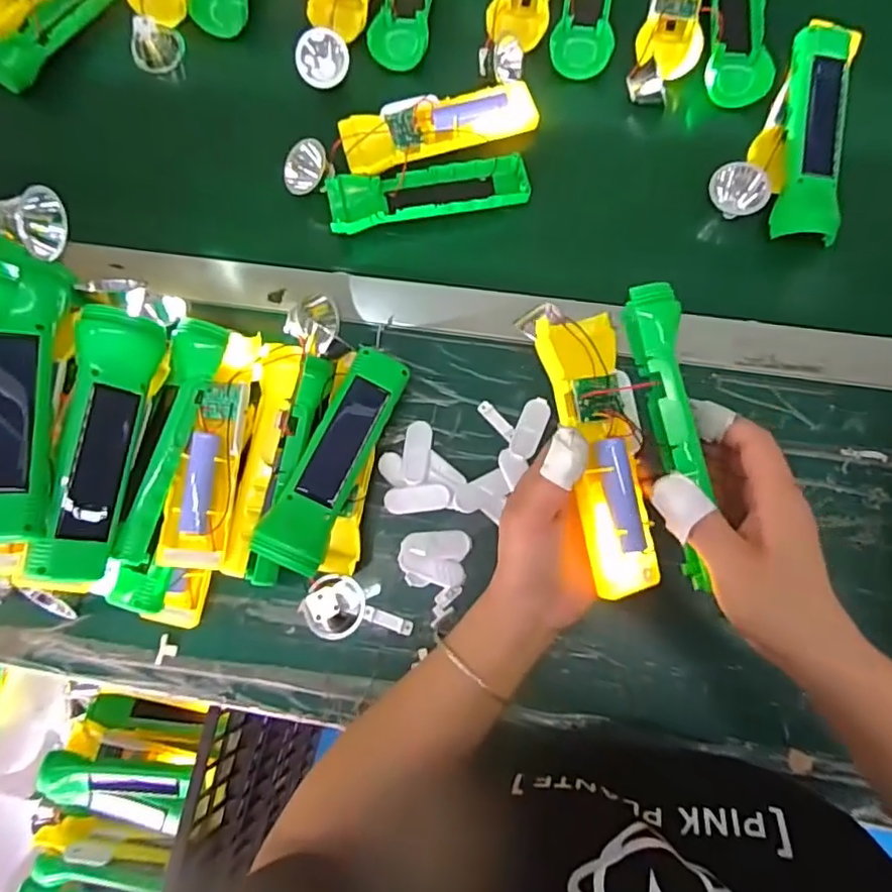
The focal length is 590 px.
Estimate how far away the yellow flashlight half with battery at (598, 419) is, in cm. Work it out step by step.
Edge pixels: (570, 320), (637, 593)
Actual span ≈ 16.2 cm
Apparent span = √((637 − 570)² + (593 − 320)²) = 281 px
Distance from the camera = focal length × actual span / apparent span = 590 × 16.2 / 281 = 34.0 cm
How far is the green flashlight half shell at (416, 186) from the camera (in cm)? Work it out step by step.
Edge pixels: (328, 208), (527, 172)
Actual span ≈ 16.9 cm
Apparent span = √((527 − 328)² + (208 − 172)²) = 202 px
Distance from the camera = focal length × actual span / apparent span = 590 × 16.9 / 202 = 49.4 cm
